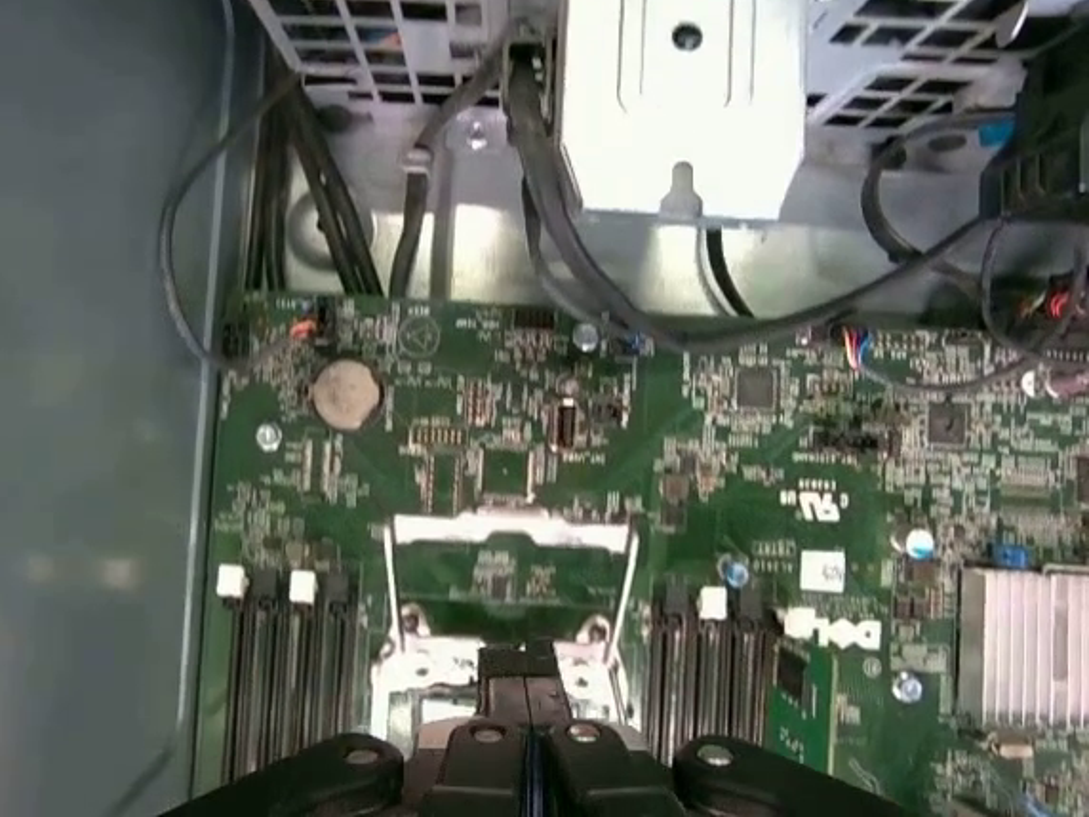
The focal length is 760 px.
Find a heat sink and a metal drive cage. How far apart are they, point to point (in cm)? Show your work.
Heat sink: pixel (1023, 635), depth ~ 21.2 cm
Metal drive cage: pixel (680, 58), depth ~ 14.9 cm
Gap across the image ~ 17.9 cm
Depth gap = 21.2 - 14.9 = 6.3 cm
Straight-line distance = sqrt(gap across the image**2 + depth gap**2) = sqrt(17.9**2 + 6.3**2) = 19.0 cm
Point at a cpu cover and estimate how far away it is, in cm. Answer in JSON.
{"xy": [516, 524], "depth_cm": 22.7}
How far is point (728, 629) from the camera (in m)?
0.218
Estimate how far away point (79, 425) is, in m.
0.158
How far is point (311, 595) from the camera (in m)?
0.210
